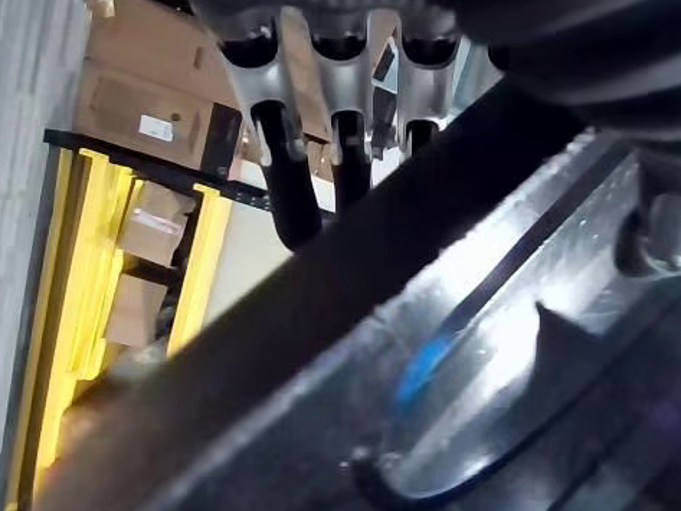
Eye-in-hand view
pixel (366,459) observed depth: 15.5 centimetres
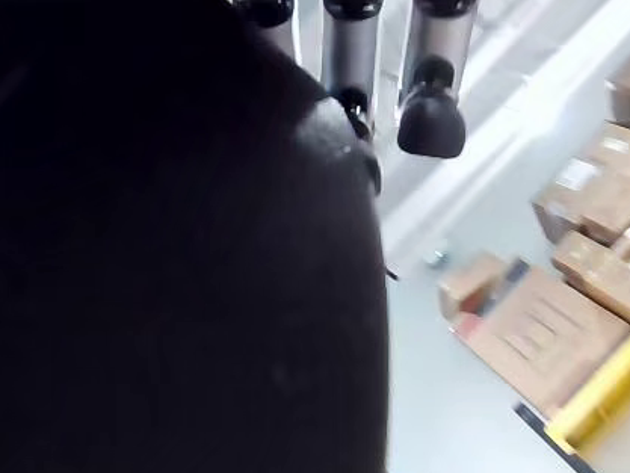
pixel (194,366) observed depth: 6.2 centimetres
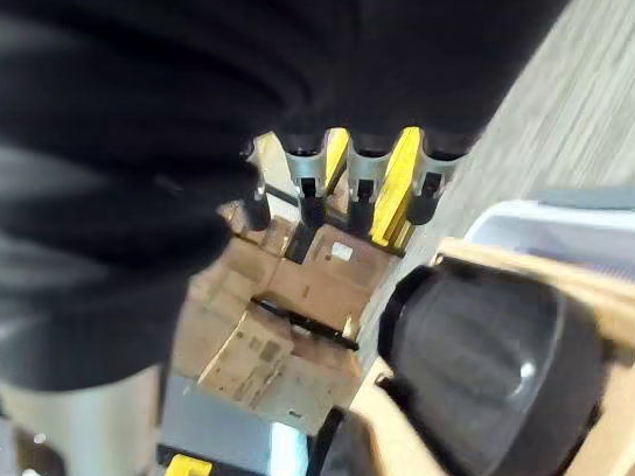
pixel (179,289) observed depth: 8.1 centimetres
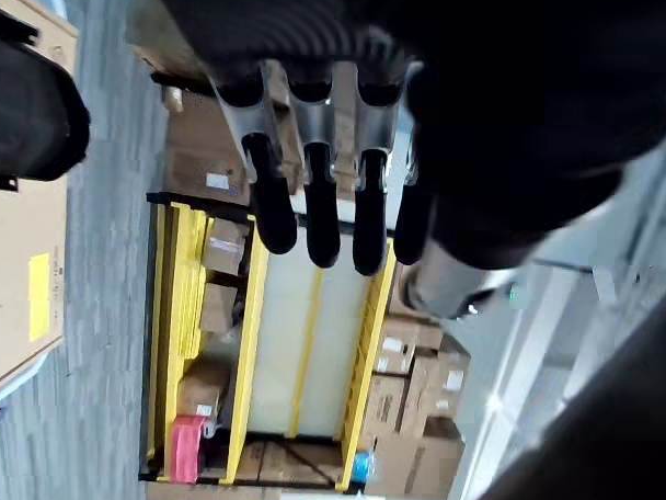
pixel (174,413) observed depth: 177.8 centimetres
